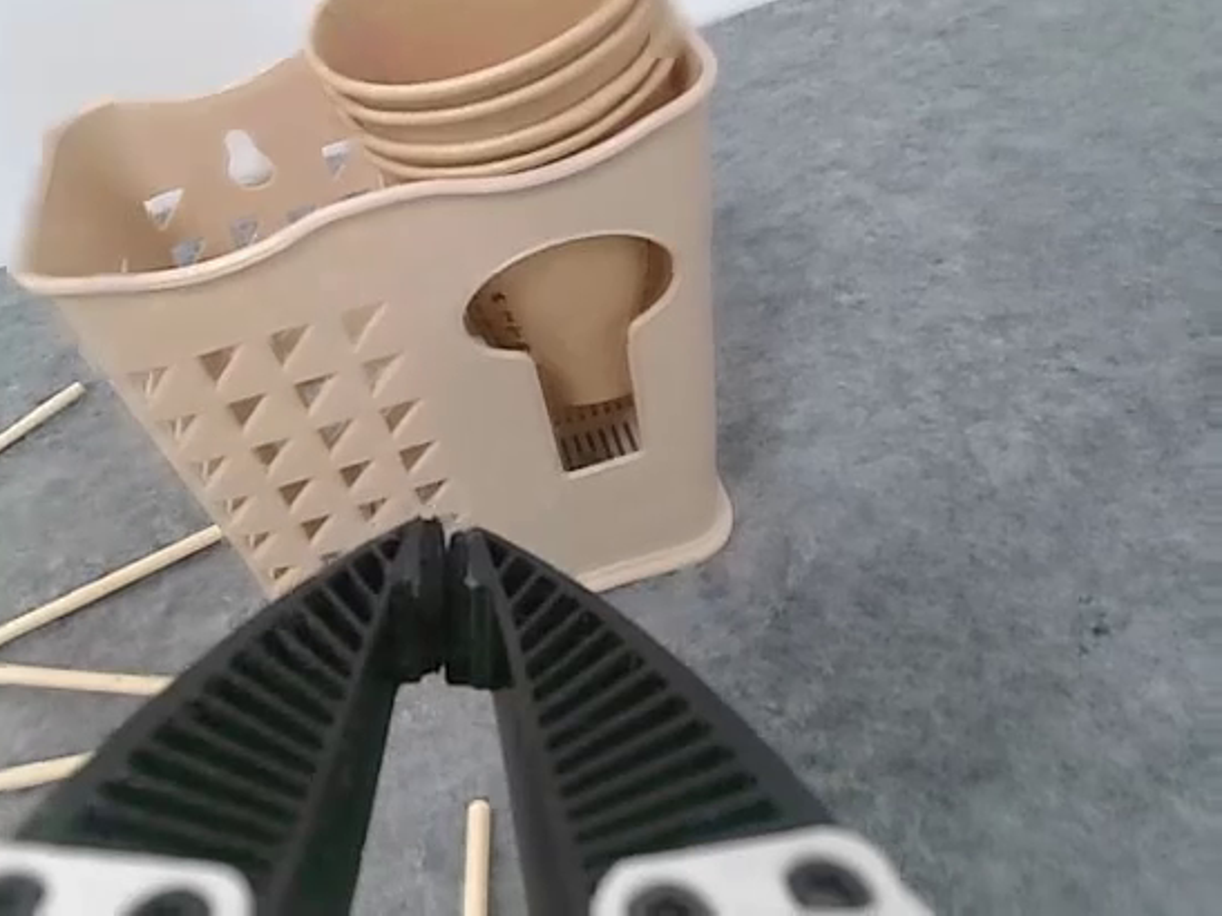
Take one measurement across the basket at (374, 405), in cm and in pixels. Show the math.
True size ≈ 14.2 cm
Edges: (74, 331), (710, 309)
Apparent size = √((710 - 74)² + (331 - 309)²) = 636 px
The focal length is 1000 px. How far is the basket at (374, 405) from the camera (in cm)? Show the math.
Distance from the camera = focal length × true size / apparent size = 1000 × 14.2 / 636 = 22.3 cm
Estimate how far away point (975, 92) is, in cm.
43.7
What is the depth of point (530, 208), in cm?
20.6
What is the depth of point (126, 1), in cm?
44.6
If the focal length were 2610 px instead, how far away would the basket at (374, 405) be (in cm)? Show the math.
Distance from the camera = focal length × true size / apparent size = 2610 × 14.2 / 636 = 58.3 cm
